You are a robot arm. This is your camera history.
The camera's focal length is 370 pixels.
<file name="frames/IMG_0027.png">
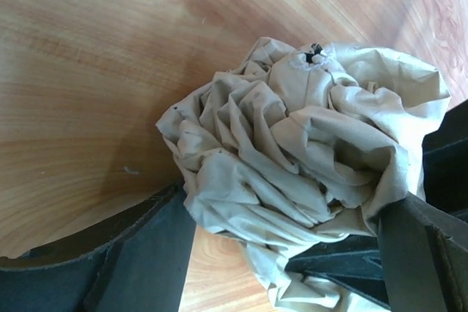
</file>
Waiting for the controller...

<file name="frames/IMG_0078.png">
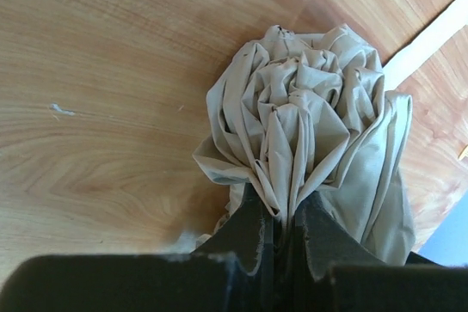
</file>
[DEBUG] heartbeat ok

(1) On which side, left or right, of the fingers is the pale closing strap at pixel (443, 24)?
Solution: right
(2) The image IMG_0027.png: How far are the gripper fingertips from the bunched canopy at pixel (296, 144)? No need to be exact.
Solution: 4 cm
